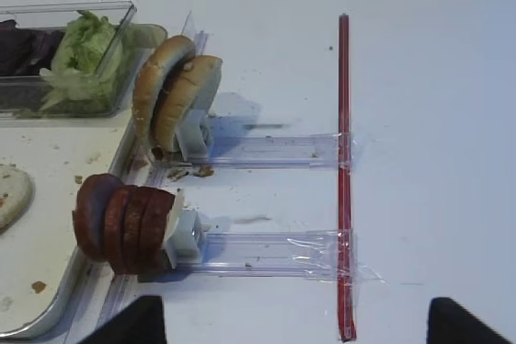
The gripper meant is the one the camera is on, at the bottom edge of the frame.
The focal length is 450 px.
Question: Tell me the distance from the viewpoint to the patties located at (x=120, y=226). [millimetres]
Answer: 271

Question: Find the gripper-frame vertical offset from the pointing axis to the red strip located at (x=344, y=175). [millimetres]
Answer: down 34

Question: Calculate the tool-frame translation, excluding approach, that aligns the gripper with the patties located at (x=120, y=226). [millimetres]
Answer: left 105 and down 37

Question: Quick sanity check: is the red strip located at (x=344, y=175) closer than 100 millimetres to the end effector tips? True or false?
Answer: false

